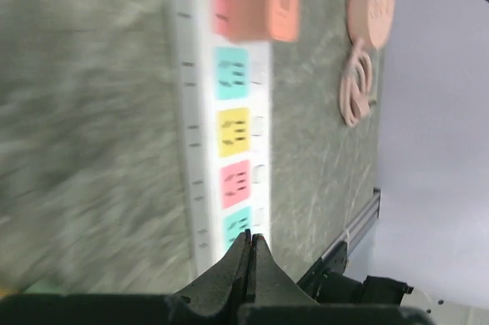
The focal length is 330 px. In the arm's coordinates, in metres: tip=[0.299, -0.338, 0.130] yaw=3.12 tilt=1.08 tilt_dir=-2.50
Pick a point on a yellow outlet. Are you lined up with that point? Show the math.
Yellow outlet: pixel (234, 133)
Where the gripper would land if lowered vertically: (111, 196)
Offset right in the image ≈ 0.086 m
Offset up in the image ≈ 0.035 m
Image right, in the arm's axes = (cos(yaw), sin(yaw)) = (cos(3.12), sin(3.12)) = (-1.000, 0.022)
Image up, in the arm's axes = (-sin(yaw), cos(yaw)) = (-0.022, -1.000)
Move = offset right * image right + offset up * image up = 0.086 * (-1.000, 0.022) + 0.035 * (-0.022, -1.000) = (-0.087, -0.033) m
Goal = tip + move = (0.299, -0.338) + (-0.087, -0.033) = (0.212, -0.371) m
Distance to move = sqrt((-0.087)^2 + (-0.033)^2) = 0.093 m
Lined up (within 0.02 m)? 0.093 >= 0.02, so no
